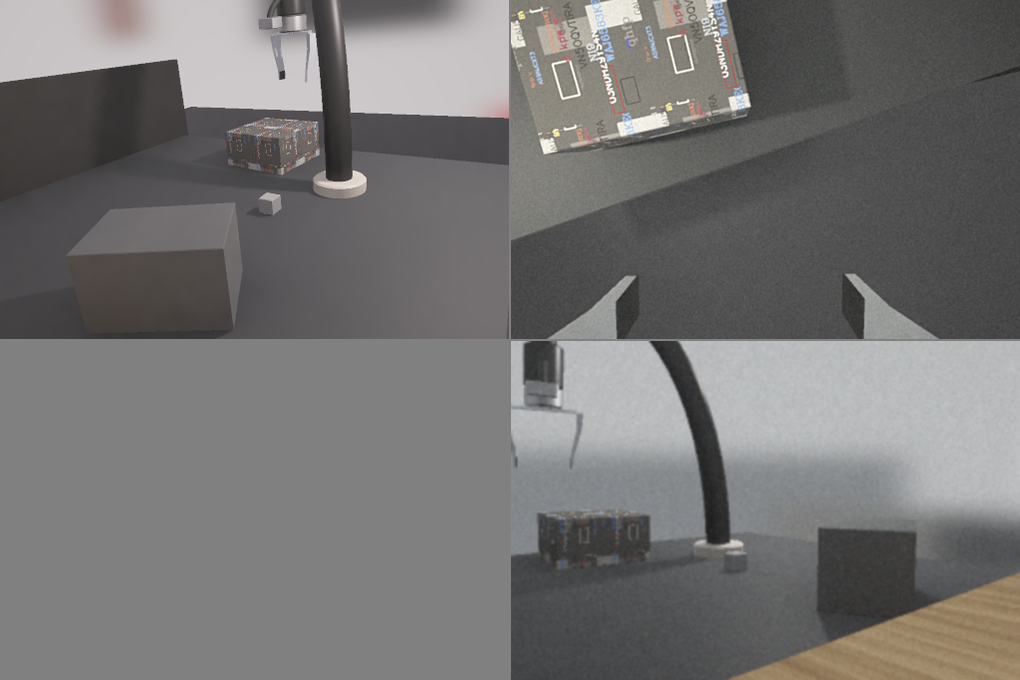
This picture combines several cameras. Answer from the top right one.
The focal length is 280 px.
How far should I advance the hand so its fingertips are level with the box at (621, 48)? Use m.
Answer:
Roughly 0.071 metres
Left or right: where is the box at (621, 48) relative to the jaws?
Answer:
Left
